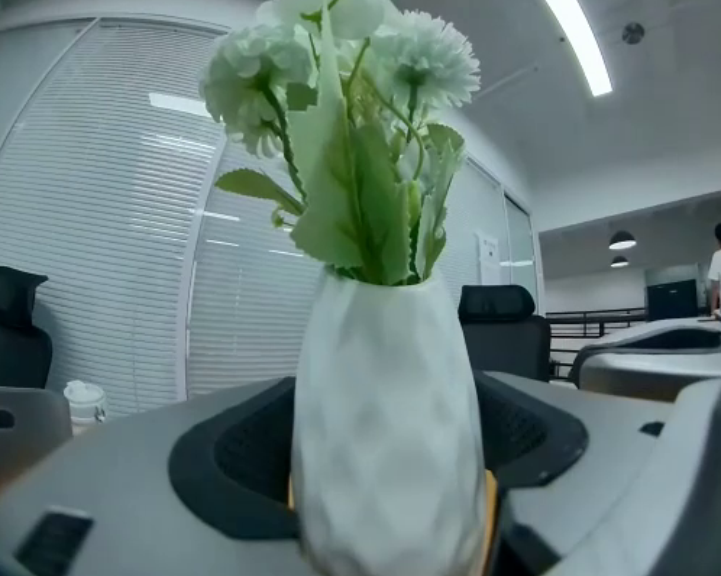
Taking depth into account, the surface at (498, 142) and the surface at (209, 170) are 106.2 inches apart.
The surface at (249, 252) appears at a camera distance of 27.9 inches.
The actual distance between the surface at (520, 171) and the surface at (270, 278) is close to 118.8 inches.
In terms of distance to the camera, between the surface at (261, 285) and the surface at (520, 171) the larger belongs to the surface at (520, 171).
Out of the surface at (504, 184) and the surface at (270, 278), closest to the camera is the surface at (270, 278).
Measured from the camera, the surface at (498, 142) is 72.6 inches away.
